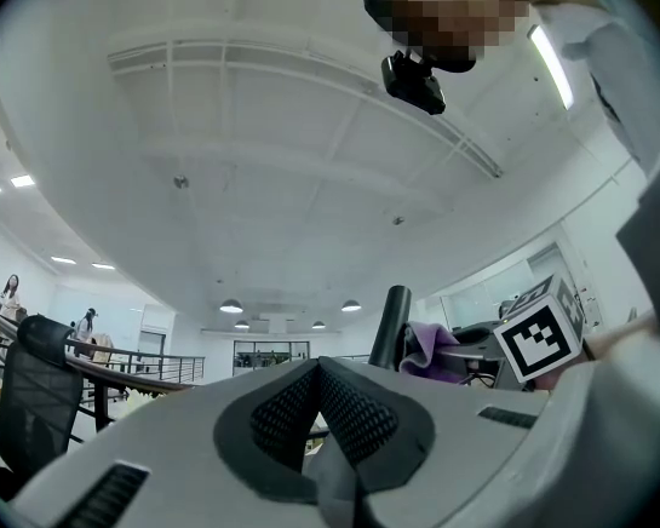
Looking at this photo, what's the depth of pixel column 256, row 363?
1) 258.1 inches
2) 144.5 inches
1
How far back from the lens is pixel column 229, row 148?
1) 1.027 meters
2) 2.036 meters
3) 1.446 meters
2
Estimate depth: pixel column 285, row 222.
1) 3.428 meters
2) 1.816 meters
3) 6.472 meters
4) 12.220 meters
1
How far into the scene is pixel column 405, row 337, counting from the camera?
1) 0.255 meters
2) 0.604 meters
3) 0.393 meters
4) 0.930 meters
1
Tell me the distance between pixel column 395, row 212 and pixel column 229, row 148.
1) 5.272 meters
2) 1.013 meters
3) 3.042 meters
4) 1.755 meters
3
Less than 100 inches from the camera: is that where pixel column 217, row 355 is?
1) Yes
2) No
2
